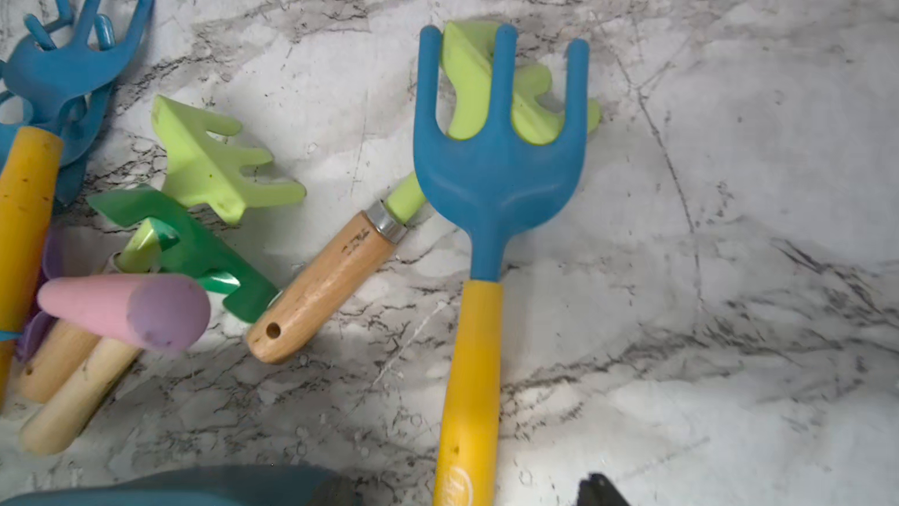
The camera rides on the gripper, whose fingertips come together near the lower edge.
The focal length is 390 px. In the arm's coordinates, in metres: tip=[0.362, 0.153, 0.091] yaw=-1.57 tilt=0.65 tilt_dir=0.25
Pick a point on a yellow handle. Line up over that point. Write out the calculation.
Yellow handle: pixel (466, 394)
Going straight down, the gripper lands at: (493, 445)
Gap right in the picture ~ -0.010 m
Gap up in the picture ~ 0.018 m
Picture right, in the arm's axes = (cos(yaw), sin(yaw)) = (cos(-1.57), sin(-1.57)) = (0.001, -1.000)
Picture up, in the arm's axes = (-sin(yaw), cos(yaw)) = (1.000, 0.001)
Move = gap right * picture right + gap up * picture up = -0.010 * (0.001, -1.000) + 0.018 * (1.000, 0.001) = (0.018, 0.010) m
Goal = tip + move = (0.362, 0.153) + (0.018, 0.010) = (0.380, 0.163) m
Distance to move = sqrt(0.018**2 + 0.010**2) = 0.021 m
Lined up already (within 0.02 m)? 0.021 >= 0.02, so no
